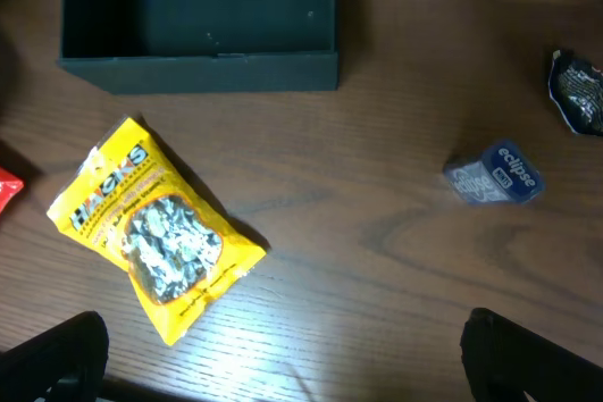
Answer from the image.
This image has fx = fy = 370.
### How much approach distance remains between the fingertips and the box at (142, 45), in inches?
11.2 in.

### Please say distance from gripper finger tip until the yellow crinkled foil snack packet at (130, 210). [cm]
23.9 cm.

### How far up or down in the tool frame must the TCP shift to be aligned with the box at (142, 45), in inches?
Up 2.5 in.

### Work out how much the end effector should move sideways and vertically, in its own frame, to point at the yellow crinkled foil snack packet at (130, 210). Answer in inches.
Left 4.9 in, down 2.3 in.

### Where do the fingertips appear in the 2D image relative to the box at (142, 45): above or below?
Below.

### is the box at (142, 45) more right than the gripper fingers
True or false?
False.

